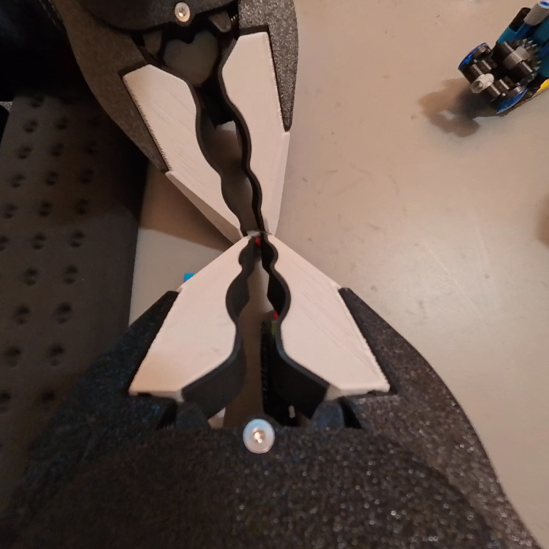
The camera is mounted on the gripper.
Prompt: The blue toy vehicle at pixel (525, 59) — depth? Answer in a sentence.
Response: Measured from the camera, the blue toy vehicle at pixel (525, 59) is 6.1 in away.

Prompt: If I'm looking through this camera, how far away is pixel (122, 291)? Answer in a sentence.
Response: Measured from the camera, pixel (122, 291) is 6.1 in away.

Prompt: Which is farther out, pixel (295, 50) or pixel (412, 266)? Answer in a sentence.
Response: Comparing how far pixel (295, 50) and pixel (412, 266) are from the camera, the farther is pixel (412, 266).

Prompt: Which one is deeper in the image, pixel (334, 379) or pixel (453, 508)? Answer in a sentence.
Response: Between pixel (453, 508) and pixel (334, 379), the greater distance from the camera belongs to pixel (334, 379).

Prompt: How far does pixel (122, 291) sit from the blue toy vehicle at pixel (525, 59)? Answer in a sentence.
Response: As the crow flies, the blue toy vehicle at pixel (525, 59) to pixel (122, 291) is 10.5 in.

